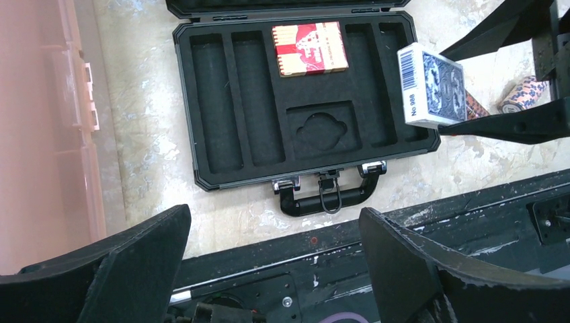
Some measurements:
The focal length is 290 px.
Is the black case located at (279, 128) positioned less than 10 centimeters from the arm's fingertips? (Y/N)
N
